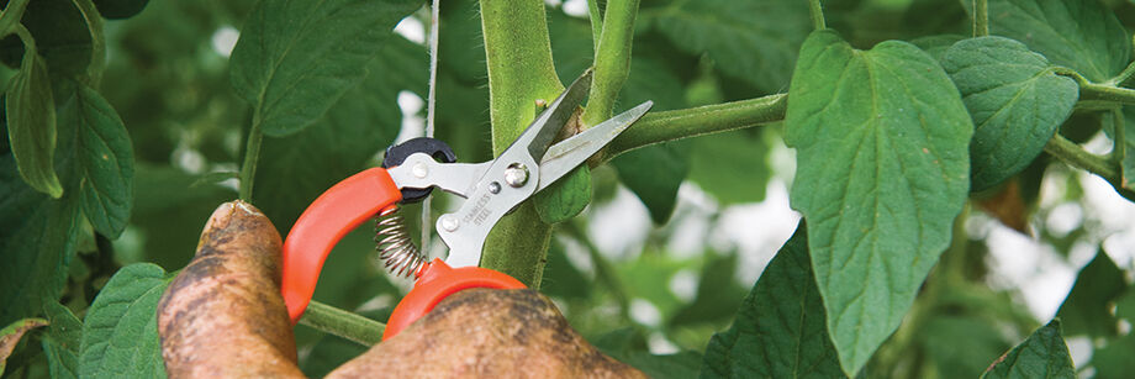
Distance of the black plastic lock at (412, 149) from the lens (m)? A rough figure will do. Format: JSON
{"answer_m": 0.51}
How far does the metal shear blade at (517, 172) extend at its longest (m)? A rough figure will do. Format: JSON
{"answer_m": 0.08}
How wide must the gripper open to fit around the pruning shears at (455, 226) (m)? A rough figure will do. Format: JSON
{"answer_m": 0.05}
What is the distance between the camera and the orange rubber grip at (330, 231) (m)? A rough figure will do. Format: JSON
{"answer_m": 0.48}
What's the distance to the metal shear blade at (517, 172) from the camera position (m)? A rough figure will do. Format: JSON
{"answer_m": 0.50}
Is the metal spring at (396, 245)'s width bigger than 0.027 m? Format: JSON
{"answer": false}
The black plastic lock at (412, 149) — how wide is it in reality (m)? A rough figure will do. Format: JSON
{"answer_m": 0.02}
